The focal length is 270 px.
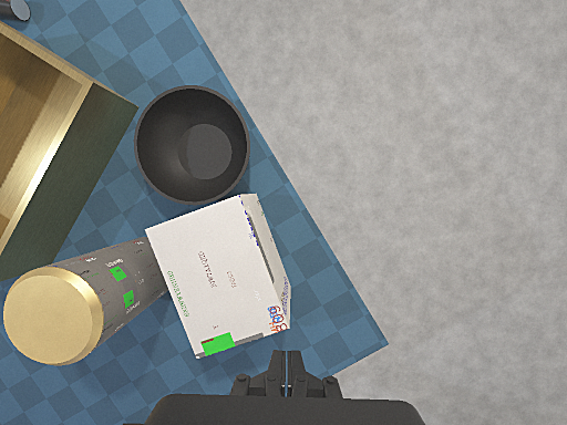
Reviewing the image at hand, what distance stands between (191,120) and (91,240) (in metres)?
0.17

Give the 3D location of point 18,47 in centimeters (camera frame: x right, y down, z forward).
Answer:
(-25.7, -16.0, 26.2)

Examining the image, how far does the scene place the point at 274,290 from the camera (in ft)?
0.65

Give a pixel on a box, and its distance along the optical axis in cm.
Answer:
(224, 273), 19.7 cm

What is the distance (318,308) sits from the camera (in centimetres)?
28.9

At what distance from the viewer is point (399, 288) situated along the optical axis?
1.23 m

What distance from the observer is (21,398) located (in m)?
0.31

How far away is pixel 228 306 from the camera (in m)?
0.20

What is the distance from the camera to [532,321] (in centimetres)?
122.3

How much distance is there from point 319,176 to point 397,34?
0.68 meters

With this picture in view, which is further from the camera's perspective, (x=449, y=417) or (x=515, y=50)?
(x=449, y=417)

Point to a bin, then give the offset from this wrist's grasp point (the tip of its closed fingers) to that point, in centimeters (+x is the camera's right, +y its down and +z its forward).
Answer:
(68, 157), offset (-18.9, -13.8, 6.7)

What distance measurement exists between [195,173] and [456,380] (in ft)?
5.13

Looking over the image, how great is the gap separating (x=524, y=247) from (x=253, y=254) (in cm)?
148.7

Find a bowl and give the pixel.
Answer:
(192,145)

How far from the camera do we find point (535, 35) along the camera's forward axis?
3.697ft

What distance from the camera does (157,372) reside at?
0.30 meters

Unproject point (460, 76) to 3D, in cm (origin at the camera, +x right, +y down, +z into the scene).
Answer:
(75.2, -57.8, 115.1)

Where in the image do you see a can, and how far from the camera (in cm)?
[81,301], 16.9 cm

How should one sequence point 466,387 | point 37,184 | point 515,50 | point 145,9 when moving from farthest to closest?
point 466,387 → point 515,50 → point 145,9 → point 37,184

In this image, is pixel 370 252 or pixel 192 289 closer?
pixel 192 289
